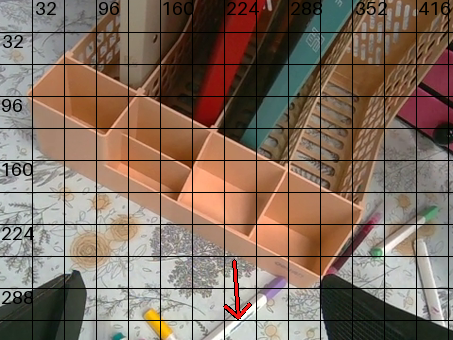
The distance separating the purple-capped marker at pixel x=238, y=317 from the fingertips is 26.2cm.
